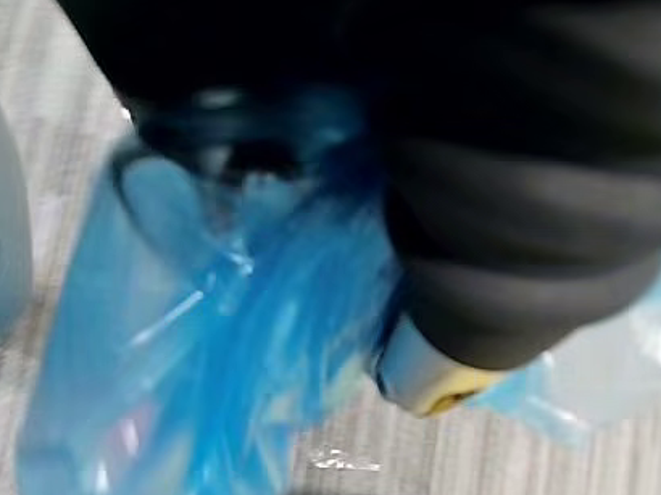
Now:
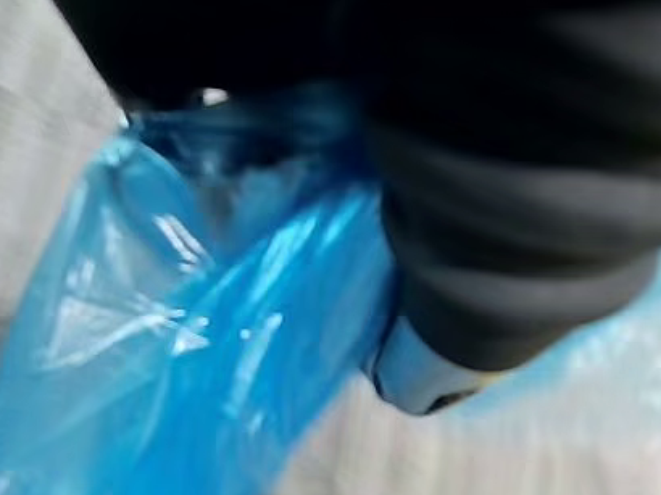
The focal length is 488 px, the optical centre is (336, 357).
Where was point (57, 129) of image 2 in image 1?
hidden
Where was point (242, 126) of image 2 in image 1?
on the gripper
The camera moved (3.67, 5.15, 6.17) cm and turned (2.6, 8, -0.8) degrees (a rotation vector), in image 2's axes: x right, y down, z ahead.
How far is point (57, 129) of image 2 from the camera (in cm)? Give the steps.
Match in image 1: hidden, so can't triangulate
Depth by eye ≈ 52.0 cm
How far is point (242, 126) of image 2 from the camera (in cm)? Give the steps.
Match in image 1: it moves with the camera, so can't triangulate
Depth by eye ≈ 8.0 cm
